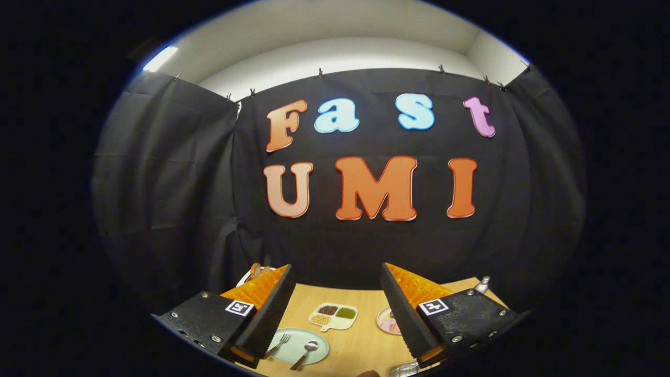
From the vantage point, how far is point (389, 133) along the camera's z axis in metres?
0.71

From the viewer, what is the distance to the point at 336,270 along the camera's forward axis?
2.692ft

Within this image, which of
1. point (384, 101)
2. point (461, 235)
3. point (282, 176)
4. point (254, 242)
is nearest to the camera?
point (461, 235)

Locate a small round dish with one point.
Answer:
(388, 321)

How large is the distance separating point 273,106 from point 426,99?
2.946ft

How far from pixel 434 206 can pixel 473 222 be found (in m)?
0.24

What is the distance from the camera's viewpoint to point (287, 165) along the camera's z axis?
86.5cm

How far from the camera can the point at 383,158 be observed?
2.364ft

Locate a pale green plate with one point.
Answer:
(298, 347)

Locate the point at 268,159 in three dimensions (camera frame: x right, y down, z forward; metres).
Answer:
(-0.403, -0.233, 0.903)

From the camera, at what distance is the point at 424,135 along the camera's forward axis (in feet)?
2.17

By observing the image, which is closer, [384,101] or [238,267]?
[384,101]

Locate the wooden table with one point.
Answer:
(360, 345)

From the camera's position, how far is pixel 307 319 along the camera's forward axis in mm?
461

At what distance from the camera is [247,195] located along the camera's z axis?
37.96 inches

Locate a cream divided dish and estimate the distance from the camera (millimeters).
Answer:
(333, 316), 470 millimeters

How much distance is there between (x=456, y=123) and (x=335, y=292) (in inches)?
42.38

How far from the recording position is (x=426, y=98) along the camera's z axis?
643 mm

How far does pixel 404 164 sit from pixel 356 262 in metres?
0.57

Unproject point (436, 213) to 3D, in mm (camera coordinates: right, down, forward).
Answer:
(429, 92, 668)

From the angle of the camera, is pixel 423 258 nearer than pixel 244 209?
Yes
